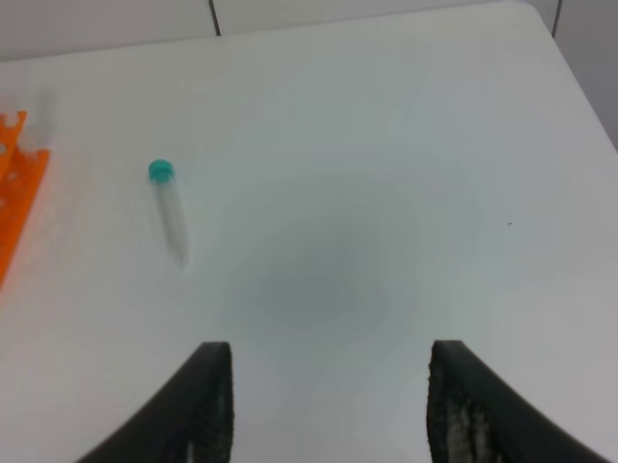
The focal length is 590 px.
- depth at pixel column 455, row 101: 0.587 m
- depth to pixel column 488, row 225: 0.479 m
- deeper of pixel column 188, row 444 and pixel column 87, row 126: Pixel column 87, row 126
